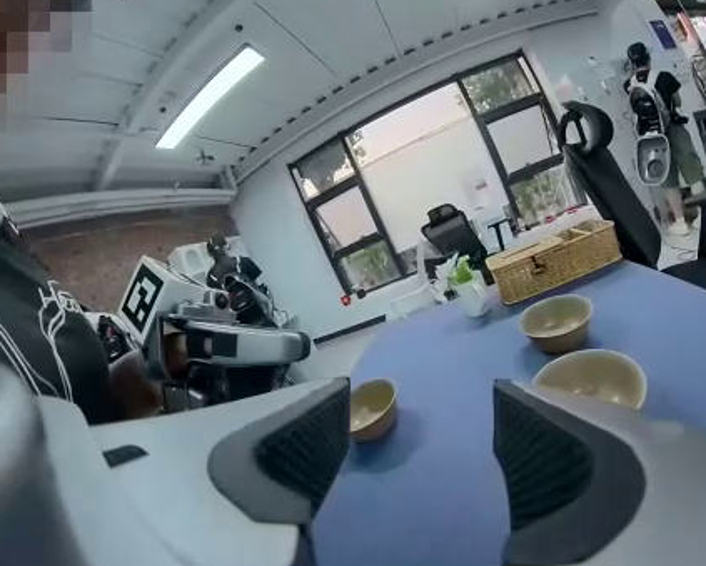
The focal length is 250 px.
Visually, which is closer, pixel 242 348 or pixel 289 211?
pixel 242 348

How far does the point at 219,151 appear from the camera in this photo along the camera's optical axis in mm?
3066

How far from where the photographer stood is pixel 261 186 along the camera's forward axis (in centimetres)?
375.8

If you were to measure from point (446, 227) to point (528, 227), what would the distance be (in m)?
1.213

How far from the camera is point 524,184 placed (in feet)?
8.103

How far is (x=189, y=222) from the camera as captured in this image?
3.330m

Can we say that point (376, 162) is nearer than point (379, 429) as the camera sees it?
No

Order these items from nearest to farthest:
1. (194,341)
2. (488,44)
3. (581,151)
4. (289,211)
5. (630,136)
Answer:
1. (194,341)
2. (581,151)
3. (630,136)
4. (488,44)
5. (289,211)

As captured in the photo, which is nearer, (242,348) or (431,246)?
(242,348)

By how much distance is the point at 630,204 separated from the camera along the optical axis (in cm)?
41.7

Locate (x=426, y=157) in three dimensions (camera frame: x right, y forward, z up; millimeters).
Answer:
(883, 2891, 1615)

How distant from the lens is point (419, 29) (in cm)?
182.9

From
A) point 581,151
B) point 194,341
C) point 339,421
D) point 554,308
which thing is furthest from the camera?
point 581,151

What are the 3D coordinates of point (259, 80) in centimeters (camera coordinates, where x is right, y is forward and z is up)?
(-104.0, 209.3, 193.4)

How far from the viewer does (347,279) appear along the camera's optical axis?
386.5cm

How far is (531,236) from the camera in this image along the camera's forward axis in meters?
2.253

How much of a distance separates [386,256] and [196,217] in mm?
2778

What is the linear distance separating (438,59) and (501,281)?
3.085 m

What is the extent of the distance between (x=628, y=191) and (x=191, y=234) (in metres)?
4.216

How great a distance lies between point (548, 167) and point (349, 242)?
290.4 cm

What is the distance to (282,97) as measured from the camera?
2.497 m

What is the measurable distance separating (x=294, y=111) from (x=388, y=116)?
1214 millimetres

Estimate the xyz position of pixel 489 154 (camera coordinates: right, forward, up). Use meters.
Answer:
(1.615, 2.530, 1.597)
